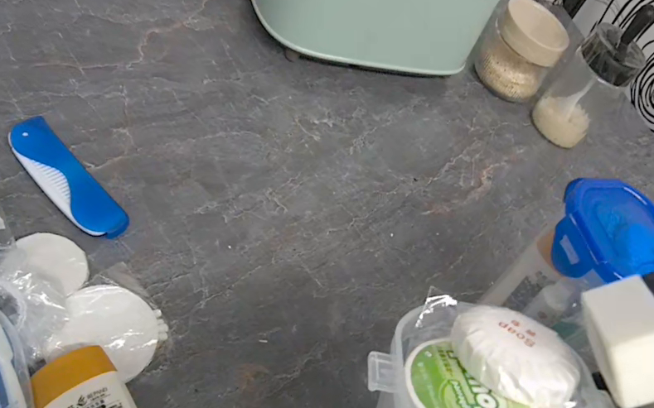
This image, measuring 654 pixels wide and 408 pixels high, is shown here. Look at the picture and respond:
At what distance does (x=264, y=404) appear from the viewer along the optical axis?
335 mm

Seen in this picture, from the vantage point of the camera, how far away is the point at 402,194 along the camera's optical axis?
496mm

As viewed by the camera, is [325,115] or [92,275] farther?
[325,115]

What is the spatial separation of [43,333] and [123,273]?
62mm

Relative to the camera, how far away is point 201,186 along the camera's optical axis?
0.424 metres

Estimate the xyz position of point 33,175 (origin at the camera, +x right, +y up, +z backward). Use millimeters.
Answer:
(-185, 14, -378)

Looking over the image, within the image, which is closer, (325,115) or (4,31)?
(4,31)

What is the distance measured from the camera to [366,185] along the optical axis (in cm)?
48.5

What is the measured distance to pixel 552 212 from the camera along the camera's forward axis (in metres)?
0.559

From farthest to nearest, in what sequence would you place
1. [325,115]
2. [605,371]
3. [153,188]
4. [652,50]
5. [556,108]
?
[652,50] > [556,108] > [325,115] > [153,188] > [605,371]

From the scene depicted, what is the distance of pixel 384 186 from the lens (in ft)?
1.621

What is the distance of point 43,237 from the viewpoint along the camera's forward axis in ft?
1.138

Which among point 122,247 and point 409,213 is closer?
point 122,247

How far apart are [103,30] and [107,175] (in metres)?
0.144

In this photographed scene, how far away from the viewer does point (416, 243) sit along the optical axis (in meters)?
0.464

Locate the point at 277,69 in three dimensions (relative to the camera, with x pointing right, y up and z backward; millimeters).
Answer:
(-43, 111, -538)

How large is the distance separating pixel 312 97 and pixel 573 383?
0.398m

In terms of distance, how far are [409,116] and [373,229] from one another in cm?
15.7

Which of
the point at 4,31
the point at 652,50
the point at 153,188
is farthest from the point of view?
the point at 652,50

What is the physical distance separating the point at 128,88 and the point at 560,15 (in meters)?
0.668

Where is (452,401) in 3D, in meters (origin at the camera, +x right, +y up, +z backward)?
(0.039, -0.058, -0.165)

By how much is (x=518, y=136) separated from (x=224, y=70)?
320 millimetres

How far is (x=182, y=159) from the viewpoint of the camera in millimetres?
435
